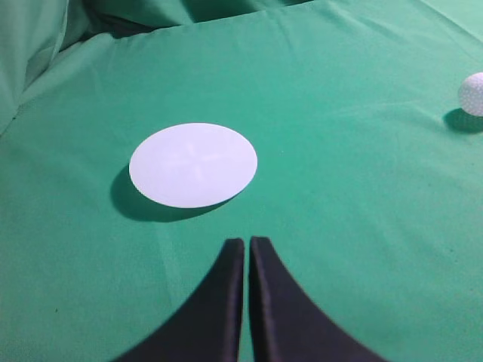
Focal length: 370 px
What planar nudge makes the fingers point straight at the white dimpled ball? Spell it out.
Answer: Right: twenty centimetres and up: one centimetre.
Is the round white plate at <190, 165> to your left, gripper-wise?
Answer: Yes.
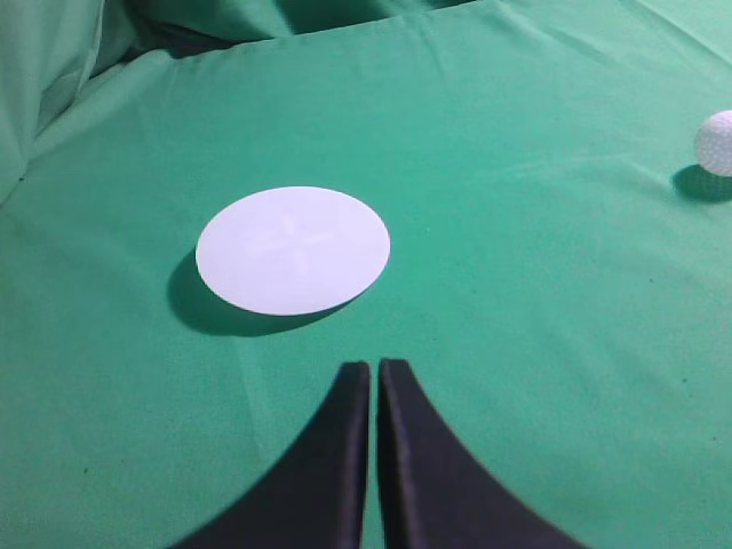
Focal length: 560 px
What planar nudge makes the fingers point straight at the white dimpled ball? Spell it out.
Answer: Right: twenty centimetres and up: two centimetres.
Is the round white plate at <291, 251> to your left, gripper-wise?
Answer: Yes.
